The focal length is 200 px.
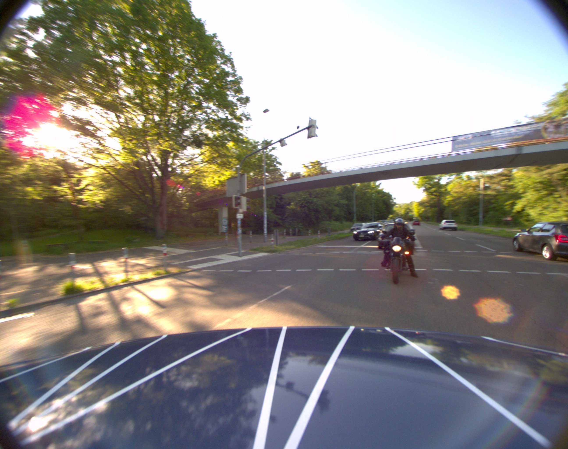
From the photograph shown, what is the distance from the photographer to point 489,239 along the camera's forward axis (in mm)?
15138

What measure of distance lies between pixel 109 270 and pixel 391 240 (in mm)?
10493

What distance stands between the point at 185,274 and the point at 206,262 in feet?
6.72

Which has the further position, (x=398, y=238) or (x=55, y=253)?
(x=55, y=253)

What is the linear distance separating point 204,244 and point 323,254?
10141 millimetres

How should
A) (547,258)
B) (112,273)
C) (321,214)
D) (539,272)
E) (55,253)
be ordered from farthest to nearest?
(321,214)
(55,253)
(547,258)
(112,273)
(539,272)

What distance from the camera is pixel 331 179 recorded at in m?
17.8

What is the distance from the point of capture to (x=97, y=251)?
12.1 m

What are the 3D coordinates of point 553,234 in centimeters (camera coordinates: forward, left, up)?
(740, -995, -29)

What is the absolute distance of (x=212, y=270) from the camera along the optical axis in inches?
310

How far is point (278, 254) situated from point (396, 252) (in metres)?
7.30

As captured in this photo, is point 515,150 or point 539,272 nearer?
point 539,272

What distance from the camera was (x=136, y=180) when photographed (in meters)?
16.5

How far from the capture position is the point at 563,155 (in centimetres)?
1139

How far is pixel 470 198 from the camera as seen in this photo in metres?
39.1

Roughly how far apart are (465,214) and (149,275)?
181 feet

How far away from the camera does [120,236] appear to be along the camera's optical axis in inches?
898

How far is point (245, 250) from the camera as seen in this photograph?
1307 cm

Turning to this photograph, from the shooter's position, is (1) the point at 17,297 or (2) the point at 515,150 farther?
(2) the point at 515,150

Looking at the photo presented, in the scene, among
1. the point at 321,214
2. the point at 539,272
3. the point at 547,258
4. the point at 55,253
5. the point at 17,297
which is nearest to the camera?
the point at 17,297

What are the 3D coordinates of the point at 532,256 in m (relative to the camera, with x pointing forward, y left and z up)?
(8.28, -10.28, -1.24)

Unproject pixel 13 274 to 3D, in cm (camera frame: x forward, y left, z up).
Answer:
(748, 1020, -178)

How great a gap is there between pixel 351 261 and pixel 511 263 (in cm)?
539
